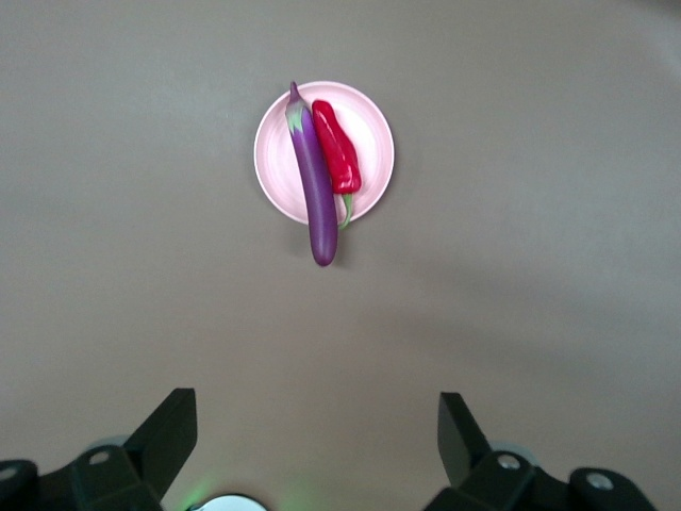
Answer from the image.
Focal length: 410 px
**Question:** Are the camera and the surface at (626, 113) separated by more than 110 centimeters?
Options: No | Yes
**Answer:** No

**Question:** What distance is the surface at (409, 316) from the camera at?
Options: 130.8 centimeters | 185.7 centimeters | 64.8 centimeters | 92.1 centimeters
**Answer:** 64.8 centimeters

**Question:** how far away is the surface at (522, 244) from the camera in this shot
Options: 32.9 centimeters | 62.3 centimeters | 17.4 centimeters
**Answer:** 62.3 centimeters

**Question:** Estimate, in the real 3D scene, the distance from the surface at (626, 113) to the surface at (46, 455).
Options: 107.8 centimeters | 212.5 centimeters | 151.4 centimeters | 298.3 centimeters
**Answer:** 107.8 centimeters

